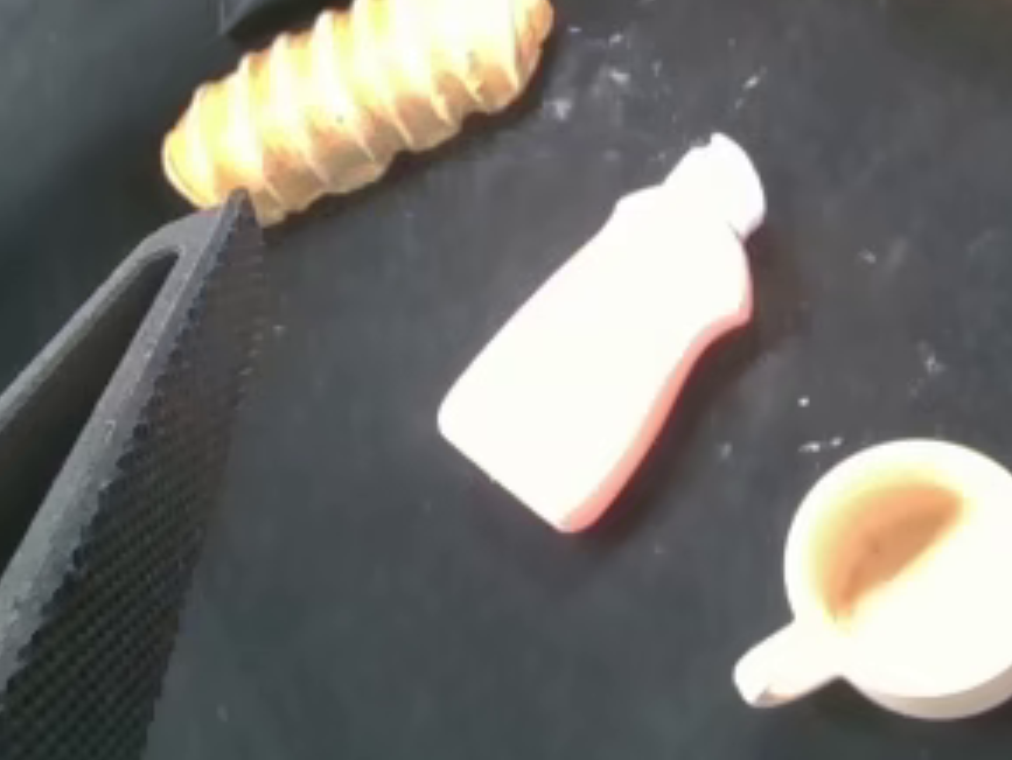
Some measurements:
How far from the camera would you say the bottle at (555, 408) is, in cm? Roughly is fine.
30 centimetres
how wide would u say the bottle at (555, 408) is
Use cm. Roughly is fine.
5 centimetres
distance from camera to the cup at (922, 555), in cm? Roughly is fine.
27 centimetres
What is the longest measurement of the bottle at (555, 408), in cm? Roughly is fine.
11 centimetres
